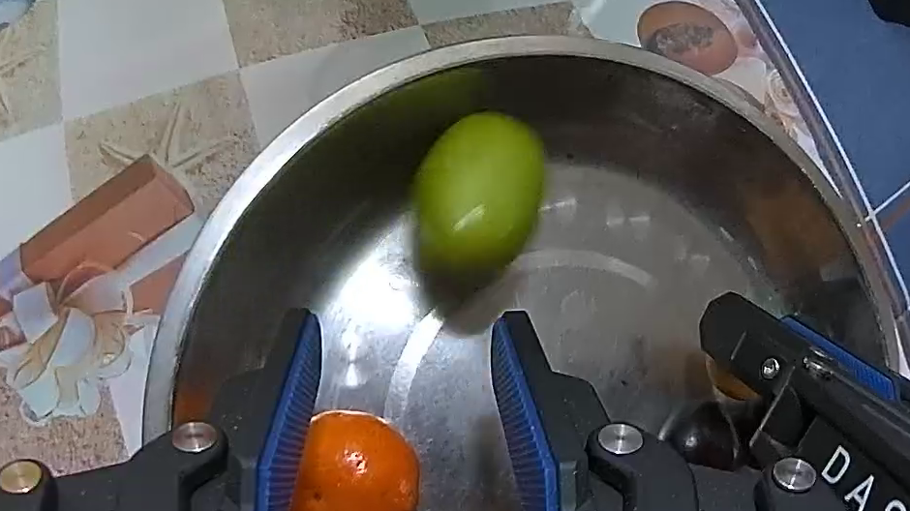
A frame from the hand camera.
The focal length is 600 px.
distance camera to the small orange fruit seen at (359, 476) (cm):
12.6
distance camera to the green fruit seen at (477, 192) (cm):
15.7
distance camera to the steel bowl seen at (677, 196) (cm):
19.3
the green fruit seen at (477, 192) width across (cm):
3.6
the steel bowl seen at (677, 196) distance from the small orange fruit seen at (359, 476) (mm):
140
